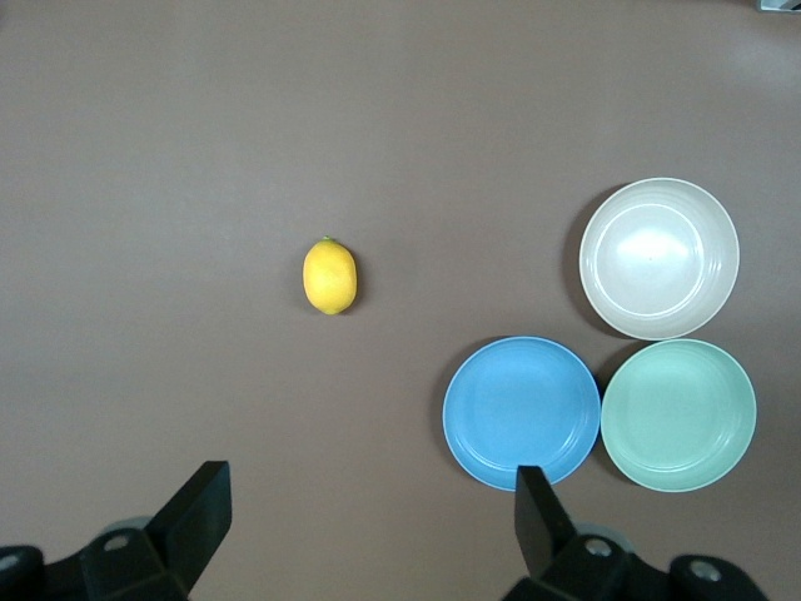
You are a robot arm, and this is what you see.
Aligning with the lemon at (332, 277). Lateral correction? Vertical correction (millimetres)? Reply in plain English.
=> It needs 73 mm to the left and 60 mm up.
How far ahead of the fingertips is the lemon at (332, 277), measured along the gripper's pointing direction (millimetres)? Reply in plain English.
=> The lemon at (332, 277) is 396 mm ahead.
